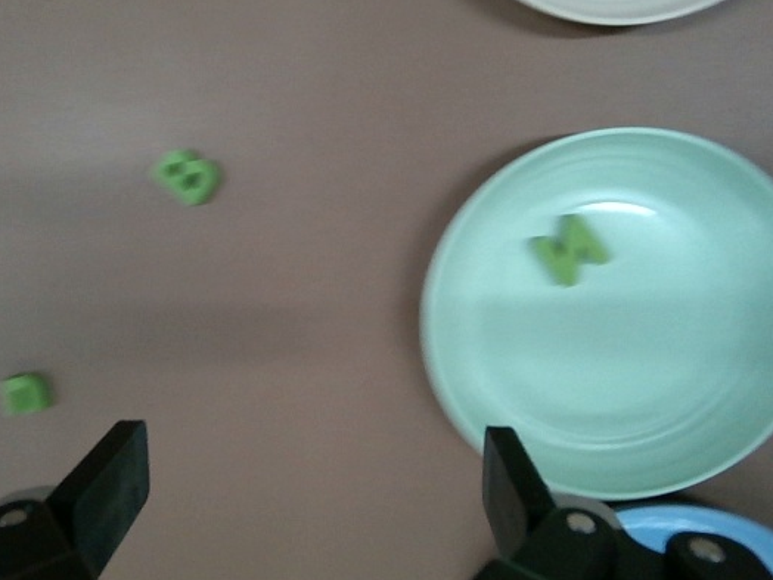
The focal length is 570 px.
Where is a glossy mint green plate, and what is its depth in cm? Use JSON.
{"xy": [640, 377], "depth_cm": 30.7}
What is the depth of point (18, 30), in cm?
31.0
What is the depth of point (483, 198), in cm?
29.2
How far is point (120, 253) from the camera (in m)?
0.32
